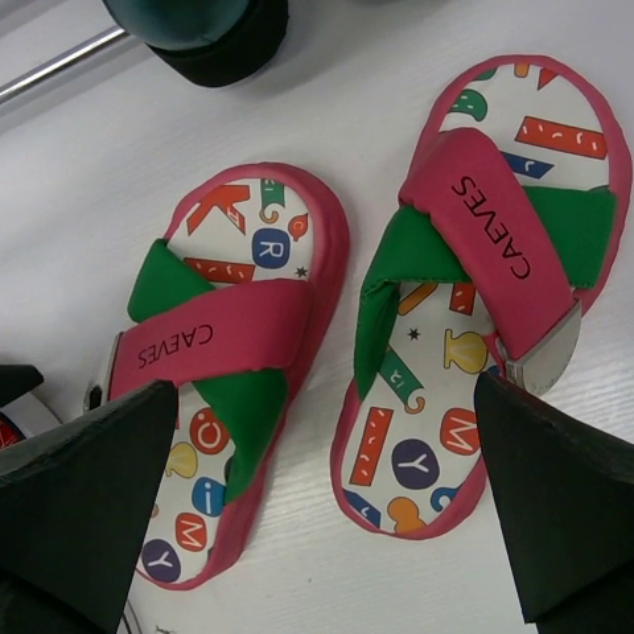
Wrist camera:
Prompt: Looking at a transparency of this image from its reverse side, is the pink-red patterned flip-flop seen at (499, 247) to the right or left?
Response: Left.

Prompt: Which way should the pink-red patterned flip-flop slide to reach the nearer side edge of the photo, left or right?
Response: Right.

